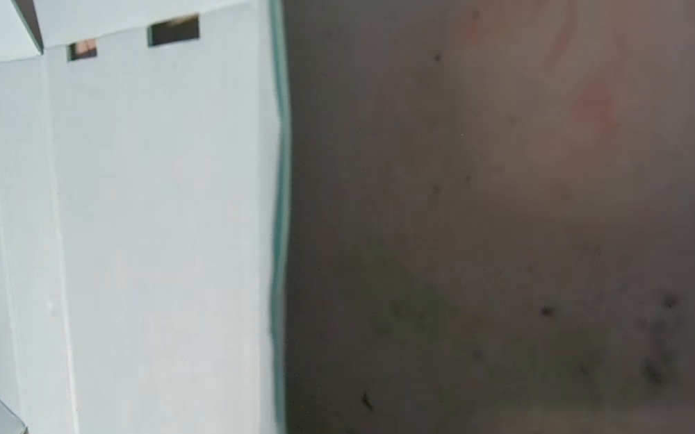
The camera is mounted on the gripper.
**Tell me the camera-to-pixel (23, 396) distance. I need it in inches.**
6.9 inches

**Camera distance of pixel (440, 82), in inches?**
3.2 inches

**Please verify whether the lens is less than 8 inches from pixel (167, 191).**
Yes

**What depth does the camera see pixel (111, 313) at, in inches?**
5.1 inches

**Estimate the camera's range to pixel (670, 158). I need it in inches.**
2.8 inches

